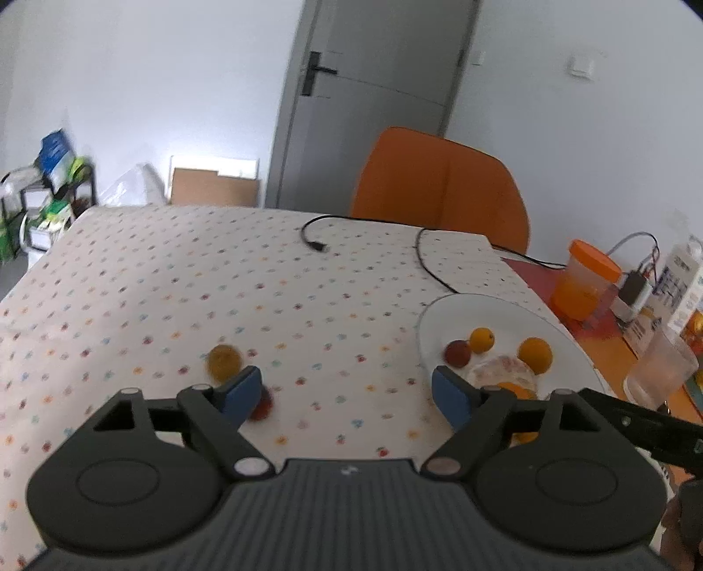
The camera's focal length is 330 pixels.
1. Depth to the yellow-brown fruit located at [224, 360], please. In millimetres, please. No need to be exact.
210 millimeters.
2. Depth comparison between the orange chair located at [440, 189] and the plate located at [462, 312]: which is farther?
The orange chair.
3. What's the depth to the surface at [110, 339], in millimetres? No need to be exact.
215 millimeters.
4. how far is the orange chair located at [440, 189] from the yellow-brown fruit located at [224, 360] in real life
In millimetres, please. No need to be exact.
685 millimeters.
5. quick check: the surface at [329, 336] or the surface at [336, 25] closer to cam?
The surface at [329, 336].
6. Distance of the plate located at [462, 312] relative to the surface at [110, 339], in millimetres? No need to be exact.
327 millimeters.
